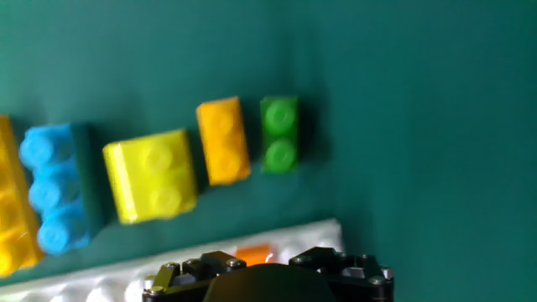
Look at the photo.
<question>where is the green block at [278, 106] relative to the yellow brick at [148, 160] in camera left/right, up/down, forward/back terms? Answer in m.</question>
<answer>0.095 metres to the right, 0.042 metres up and 0.019 metres forward</answer>
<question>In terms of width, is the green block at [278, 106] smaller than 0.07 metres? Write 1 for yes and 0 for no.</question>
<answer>1</answer>
